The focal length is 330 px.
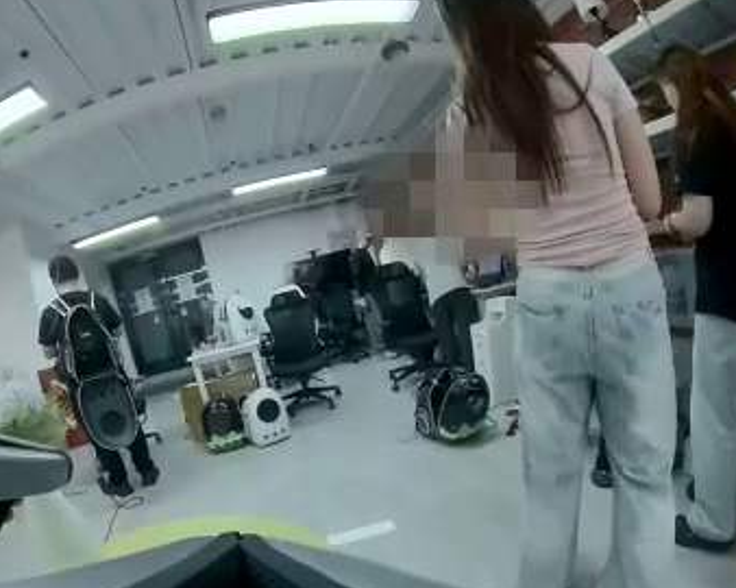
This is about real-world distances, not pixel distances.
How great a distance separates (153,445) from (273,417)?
1.293 metres

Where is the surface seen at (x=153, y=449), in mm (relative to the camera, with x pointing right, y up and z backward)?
(-1764, -1292, -2162)

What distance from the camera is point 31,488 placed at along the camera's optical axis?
0.097 metres

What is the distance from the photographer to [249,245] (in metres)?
4.600

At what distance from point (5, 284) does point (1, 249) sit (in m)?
0.437

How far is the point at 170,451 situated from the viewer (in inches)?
82.87

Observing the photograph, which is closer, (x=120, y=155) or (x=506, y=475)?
(x=506, y=475)

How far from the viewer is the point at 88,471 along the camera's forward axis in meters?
1.784

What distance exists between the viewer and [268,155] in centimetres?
402.1

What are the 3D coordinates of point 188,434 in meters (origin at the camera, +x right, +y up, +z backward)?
(-1.565, -1.241, -2.463)

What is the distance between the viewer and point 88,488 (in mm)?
1498

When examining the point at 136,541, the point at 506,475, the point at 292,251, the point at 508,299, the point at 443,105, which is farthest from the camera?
the point at 292,251

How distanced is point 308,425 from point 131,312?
3.273m

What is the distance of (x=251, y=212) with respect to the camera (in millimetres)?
4565

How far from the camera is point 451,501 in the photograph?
4.345ft

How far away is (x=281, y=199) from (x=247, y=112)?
1856 millimetres

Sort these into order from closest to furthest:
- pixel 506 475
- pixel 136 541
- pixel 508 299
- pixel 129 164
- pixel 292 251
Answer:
pixel 136 541 → pixel 506 475 → pixel 508 299 → pixel 129 164 → pixel 292 251

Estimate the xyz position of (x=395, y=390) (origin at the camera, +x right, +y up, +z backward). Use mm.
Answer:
(267, -840, -2954)

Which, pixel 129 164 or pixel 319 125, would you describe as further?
pixel 319 125

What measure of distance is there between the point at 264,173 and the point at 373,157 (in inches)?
57.38

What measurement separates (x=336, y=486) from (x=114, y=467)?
1.449 meters

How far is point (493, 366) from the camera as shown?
2.336 metres

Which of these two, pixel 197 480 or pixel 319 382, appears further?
pixel 319 382
